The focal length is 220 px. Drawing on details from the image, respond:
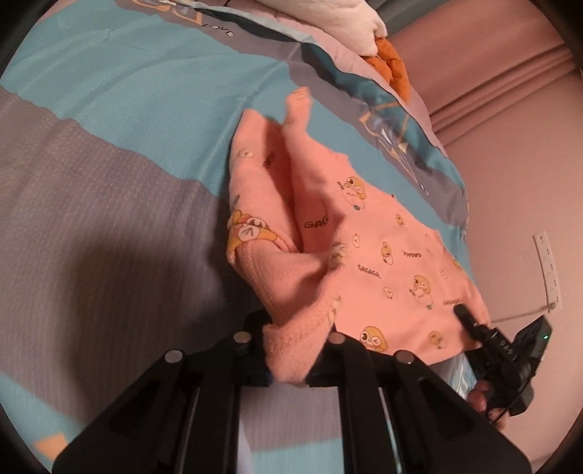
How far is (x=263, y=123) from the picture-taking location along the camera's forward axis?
0.189m

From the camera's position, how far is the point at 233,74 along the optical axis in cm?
19.6

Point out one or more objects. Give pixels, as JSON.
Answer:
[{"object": "bed", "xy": [109, 120]}, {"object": "wall socket", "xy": [547, 270]}]

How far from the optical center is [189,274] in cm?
11.7

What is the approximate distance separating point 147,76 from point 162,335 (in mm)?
212

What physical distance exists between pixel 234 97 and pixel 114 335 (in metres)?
0.220

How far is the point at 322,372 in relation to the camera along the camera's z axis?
68 mm

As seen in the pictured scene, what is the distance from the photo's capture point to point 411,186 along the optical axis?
439 millimetres

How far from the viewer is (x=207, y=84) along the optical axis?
0.171 m

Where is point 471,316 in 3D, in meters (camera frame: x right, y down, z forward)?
(0.227, 0.098, 0.203)

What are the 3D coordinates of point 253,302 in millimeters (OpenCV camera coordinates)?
(-24, 40, 135)

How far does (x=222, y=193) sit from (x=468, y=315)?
305mm

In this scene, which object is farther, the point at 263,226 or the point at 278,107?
the point at 278,107

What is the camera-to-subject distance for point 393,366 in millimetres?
66

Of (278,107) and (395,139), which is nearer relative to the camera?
(278,107)

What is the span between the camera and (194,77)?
16.3cm

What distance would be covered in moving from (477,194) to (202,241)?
1552 mm

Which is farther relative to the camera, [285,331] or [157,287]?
[157,287]
